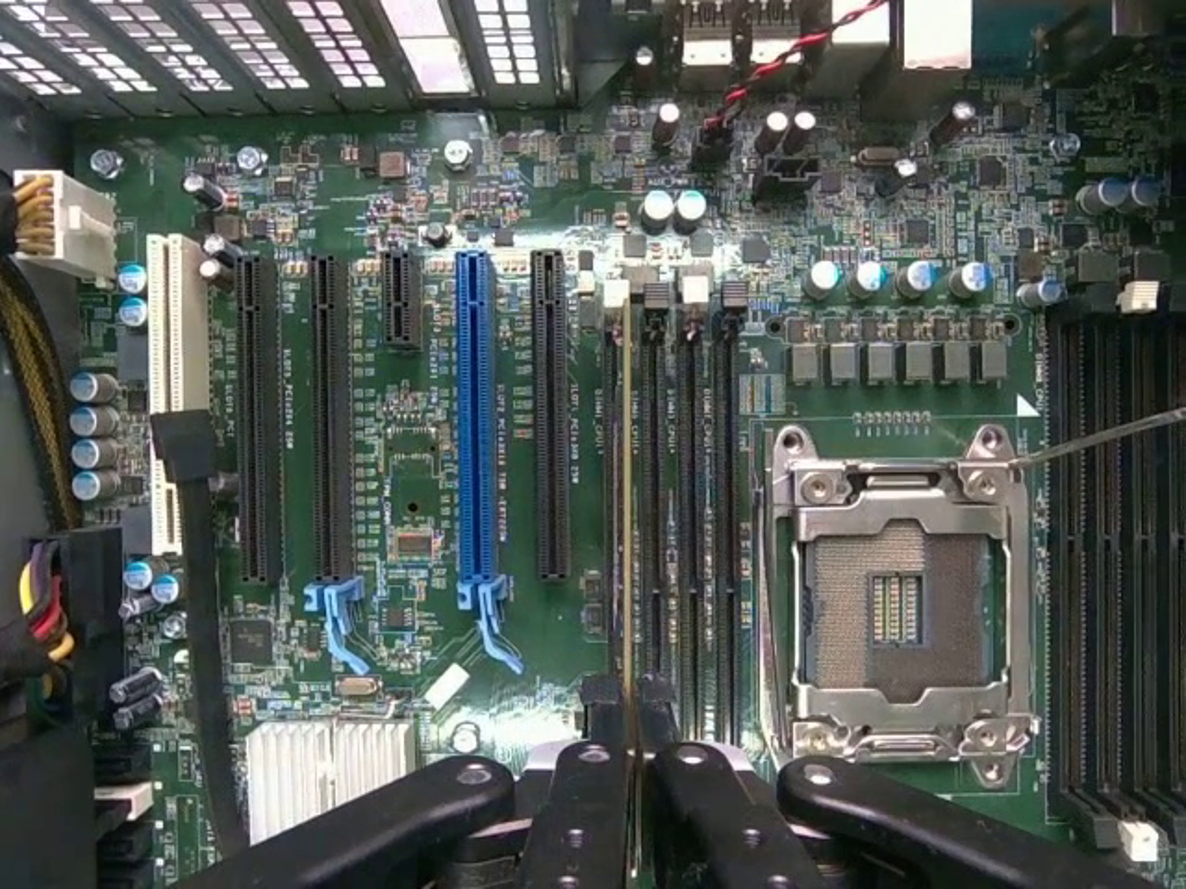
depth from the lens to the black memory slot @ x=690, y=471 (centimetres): 20.4
